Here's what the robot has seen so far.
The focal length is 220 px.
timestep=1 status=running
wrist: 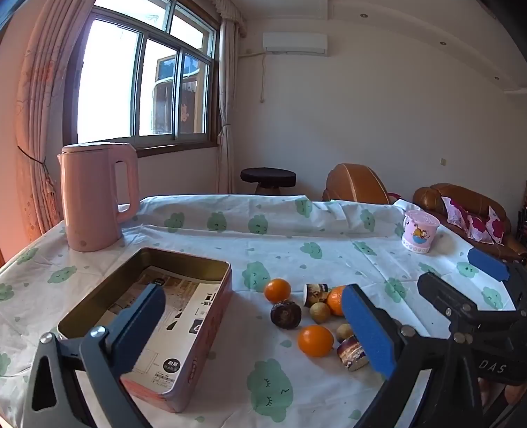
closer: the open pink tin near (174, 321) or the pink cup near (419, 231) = the open pink tin
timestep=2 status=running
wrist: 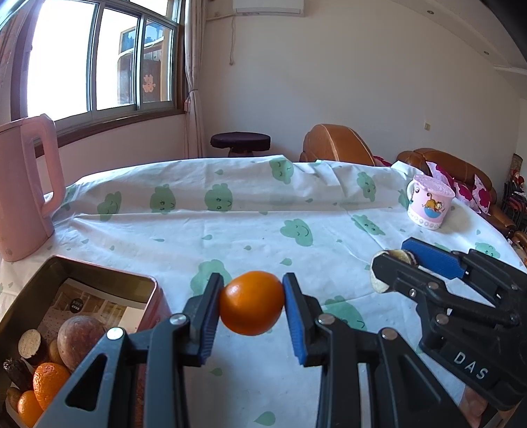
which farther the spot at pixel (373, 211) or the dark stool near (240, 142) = the dark stool near (240, 142)
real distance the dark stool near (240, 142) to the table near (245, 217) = 171.1 cm
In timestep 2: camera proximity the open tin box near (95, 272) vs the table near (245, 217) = the open tin box
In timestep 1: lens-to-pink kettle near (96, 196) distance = 32.4 cm
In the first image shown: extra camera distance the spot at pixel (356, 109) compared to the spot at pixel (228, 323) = 192.9 cm
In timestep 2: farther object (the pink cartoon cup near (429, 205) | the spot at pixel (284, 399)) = the pink cartoon cup near (429, 205)
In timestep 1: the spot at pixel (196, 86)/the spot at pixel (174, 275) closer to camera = the spot at pixel (174, 275)
